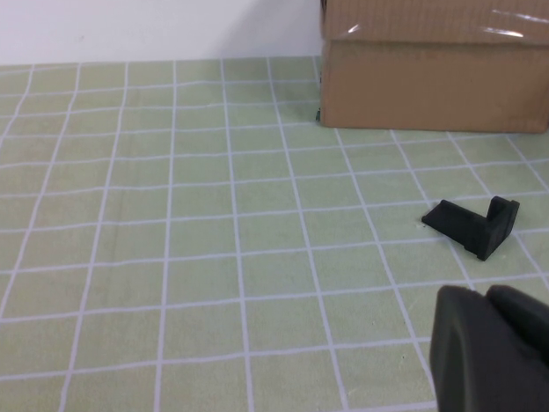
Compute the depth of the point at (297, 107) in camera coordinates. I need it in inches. About 20.2 inches from the camera.
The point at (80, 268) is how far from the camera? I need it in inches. The point at (80, 268) sits about 13.9 inches away.
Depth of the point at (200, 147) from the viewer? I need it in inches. Approximately 18.2 inches.
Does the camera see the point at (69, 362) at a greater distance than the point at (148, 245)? No.
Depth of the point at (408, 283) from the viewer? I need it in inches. Depth: 13.5 inches.
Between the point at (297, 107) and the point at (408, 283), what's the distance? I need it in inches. Close to 9.1 inches.
